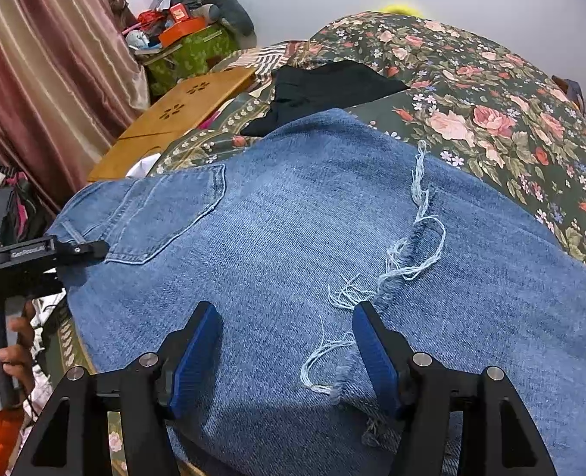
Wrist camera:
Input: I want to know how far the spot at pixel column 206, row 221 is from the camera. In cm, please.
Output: around 16.7 centimeters
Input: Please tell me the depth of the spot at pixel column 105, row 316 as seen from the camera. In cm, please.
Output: around 13.0 centimeters
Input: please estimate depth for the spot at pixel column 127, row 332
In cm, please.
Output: around 11.9 centimeters
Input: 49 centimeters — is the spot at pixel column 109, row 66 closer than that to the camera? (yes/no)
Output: no
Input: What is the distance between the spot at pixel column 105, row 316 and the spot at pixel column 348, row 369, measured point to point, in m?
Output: around 0.143 meters
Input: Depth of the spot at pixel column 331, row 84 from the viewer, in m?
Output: around 0.442 meters
